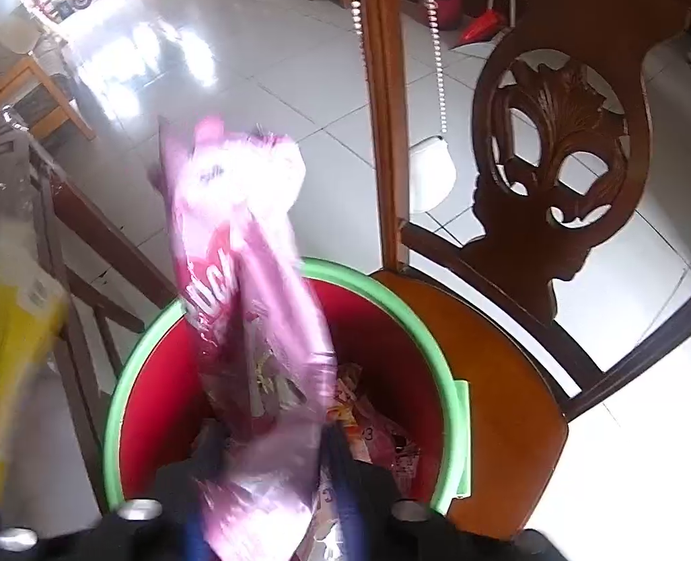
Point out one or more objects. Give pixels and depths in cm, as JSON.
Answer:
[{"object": "round red bucket", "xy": [415, 343], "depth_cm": 26.2}]

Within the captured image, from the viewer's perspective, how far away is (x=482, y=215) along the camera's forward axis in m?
0.413

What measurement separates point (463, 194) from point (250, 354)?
1.167 m

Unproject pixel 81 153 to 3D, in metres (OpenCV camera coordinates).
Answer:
(-1.274, -0.682, 1.693)

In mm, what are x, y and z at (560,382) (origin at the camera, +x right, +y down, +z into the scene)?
(297, 126, 497)

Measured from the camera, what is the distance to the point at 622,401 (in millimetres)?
815

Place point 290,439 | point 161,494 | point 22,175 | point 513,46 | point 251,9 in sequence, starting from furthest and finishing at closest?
point 251,9, point 22,175, point 513,46, point 290,439, point 161,494

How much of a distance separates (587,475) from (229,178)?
0.981 meters

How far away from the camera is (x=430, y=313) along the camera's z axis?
54.5 centimetres

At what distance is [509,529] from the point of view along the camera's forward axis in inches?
15.38

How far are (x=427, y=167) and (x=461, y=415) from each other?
1.207 feet

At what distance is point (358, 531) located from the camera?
0.068 meters

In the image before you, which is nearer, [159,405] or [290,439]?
[290,439]

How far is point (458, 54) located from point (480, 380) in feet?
5.230

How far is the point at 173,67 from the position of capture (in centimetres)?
194.8

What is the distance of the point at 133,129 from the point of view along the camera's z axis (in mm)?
1683

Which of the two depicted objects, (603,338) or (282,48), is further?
(282,48)

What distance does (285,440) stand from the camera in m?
0.098
